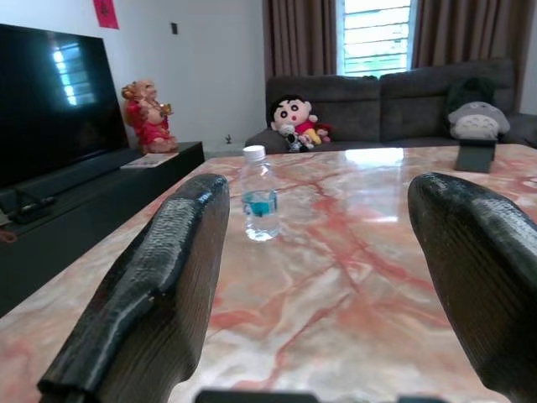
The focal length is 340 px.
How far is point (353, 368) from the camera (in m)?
0.279
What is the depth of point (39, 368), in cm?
31.6
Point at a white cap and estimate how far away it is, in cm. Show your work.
Location: (254, 153)
Opposite edges: (243, 153), (264, 153)
Span in the image = 264 - 243 = 21 px
Real span ≈ 2.9 cm
Distance from the camera = focal length × real span / span in the image = 340 × 2.9 / 21 = 47.0 cm
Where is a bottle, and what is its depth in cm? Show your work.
Location: (258, 180)
Opposite edges: (255, 145), (263, 240)
Span in the image = √((263 - 255)² + (240 - 145)²) = 95 px
Real span ≈ 13.9 cm
Distance from the camera = focal length × real span / span in the image = 340 × 13.9 / 95 = 49.7 cm
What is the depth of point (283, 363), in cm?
29.1
